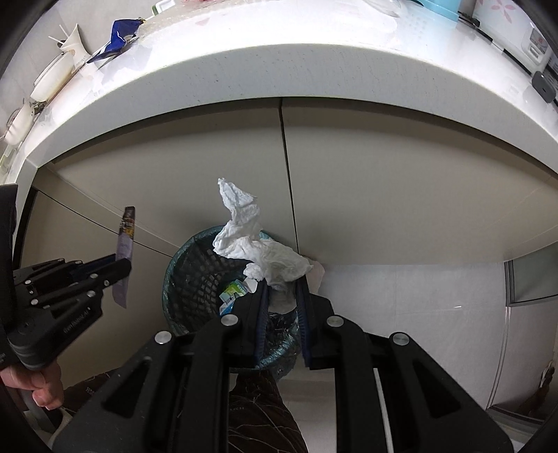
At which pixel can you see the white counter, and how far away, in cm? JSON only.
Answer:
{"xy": [279, 69], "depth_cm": 9.5}

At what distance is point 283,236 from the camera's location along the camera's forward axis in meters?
0.462

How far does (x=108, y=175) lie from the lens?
0.238m

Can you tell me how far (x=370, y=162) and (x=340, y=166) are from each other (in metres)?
0.031

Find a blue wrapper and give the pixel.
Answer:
(117, 36)

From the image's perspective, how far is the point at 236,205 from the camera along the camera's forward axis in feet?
0.355

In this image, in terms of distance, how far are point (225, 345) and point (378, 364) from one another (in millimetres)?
56

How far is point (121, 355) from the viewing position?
0.378 m

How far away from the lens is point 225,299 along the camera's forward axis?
547 millimetres

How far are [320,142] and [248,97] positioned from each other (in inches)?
3.29

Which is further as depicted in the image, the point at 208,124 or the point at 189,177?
the point at 189,177

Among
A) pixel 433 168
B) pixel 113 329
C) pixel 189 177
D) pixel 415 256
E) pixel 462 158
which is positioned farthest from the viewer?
pixel 415 256

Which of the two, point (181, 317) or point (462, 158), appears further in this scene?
point (181, 317)

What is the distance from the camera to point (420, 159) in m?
0.172

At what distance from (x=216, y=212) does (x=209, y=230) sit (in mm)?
59

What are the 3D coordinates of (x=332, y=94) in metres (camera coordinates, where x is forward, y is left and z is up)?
(0.107, -0.029, 0.079)

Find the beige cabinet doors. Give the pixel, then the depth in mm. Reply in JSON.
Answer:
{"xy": [383, 195], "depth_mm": 251}

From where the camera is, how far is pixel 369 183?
23.0 centimetres

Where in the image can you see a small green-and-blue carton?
(233,292)

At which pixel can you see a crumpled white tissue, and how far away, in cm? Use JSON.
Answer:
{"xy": [254, 244], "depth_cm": 11.3}

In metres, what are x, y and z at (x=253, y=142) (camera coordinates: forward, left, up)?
(0.185, 0.028, 0.078)

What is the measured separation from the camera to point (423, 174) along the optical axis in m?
0.193
